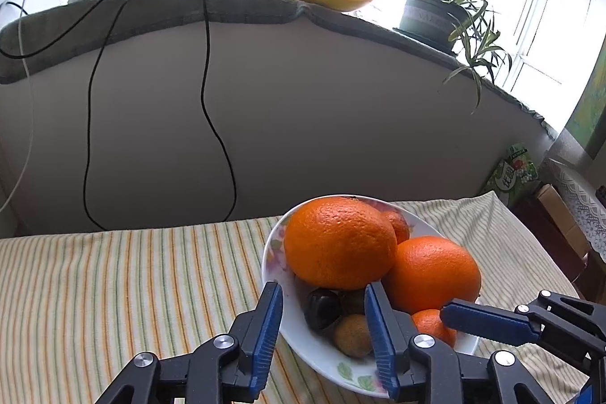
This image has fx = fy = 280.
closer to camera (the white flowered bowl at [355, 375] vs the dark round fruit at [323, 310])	the white flowered bowl
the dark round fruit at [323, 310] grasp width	2.2 cm
